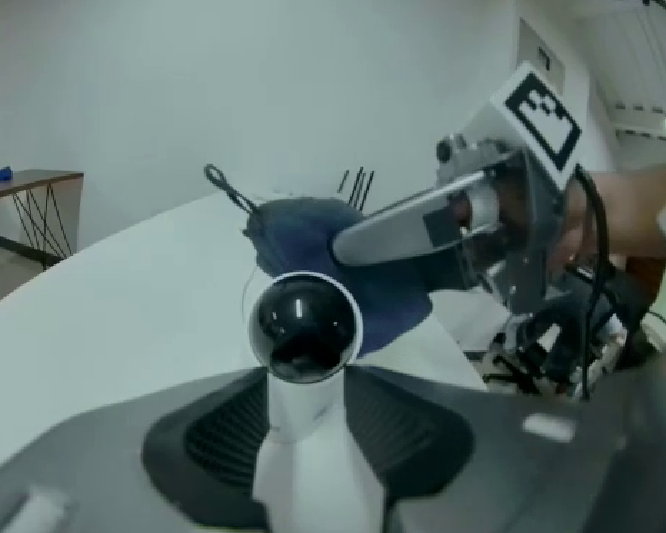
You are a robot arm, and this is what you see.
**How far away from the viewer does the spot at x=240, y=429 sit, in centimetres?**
8

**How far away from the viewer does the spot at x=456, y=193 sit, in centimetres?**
10

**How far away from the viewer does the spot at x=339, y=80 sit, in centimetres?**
77

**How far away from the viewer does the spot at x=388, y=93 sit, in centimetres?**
82

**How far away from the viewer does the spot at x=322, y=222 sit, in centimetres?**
14

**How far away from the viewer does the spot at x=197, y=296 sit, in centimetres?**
23

